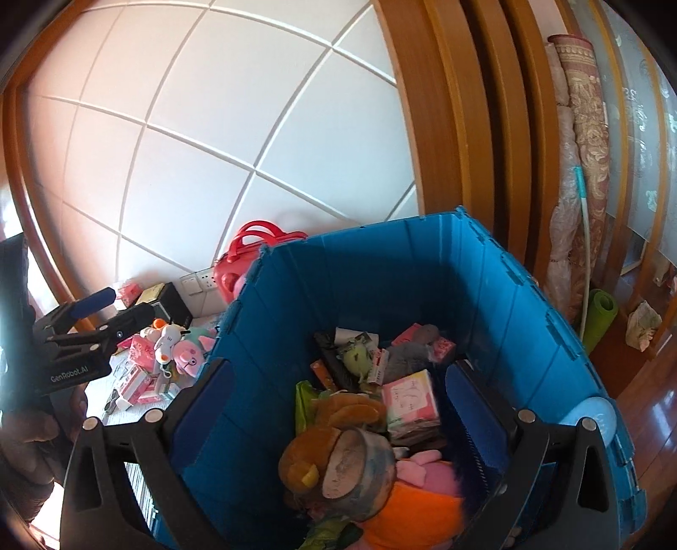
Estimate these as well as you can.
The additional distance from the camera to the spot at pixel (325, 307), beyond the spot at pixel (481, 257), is 9 inches.
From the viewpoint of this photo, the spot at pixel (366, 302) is 22 inches away.
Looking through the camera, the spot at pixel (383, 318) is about 23 inches away.
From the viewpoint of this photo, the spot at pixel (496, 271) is 12 inches away.
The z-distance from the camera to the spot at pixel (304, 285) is 22 inches.
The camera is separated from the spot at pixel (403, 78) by 18 inches.
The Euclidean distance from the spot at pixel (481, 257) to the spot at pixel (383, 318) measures 11 inches.
